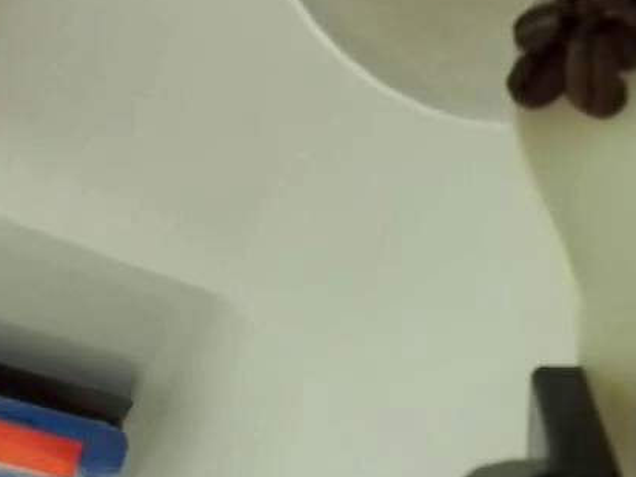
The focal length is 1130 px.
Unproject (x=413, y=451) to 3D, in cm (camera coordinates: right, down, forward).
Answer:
(3.4, 7.5, 39.3)

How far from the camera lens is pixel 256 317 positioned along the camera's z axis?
358 mm

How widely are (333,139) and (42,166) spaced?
8.2 centimetres

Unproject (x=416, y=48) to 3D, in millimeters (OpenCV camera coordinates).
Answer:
(17, -32, 193)

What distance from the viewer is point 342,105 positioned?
315 mm

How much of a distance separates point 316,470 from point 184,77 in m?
0.156

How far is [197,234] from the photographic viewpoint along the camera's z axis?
0.339 metres

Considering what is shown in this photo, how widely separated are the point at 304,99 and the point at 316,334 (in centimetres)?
8.4

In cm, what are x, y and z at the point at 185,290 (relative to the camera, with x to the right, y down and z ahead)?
(-4.0, 1.6, 35.1)

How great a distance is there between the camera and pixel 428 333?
36.2 cm

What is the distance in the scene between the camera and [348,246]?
13.49 inches

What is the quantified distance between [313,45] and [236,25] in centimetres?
2.1

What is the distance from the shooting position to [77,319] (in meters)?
0.357

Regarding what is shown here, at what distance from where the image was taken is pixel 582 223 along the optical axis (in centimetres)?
16.6

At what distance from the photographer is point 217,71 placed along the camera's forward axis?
1.015 feet

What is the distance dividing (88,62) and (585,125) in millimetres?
174

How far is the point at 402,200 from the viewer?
0.333 metres
